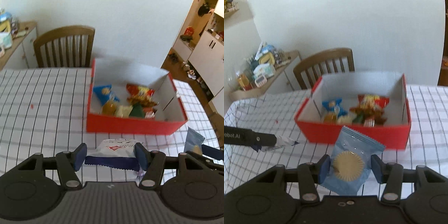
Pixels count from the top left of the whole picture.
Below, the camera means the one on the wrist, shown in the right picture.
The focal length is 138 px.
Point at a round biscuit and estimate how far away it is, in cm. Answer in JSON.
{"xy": [352, 162], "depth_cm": 13.6}
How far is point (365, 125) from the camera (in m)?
0.349
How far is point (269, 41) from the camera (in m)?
0.938
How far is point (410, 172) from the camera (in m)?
0.085
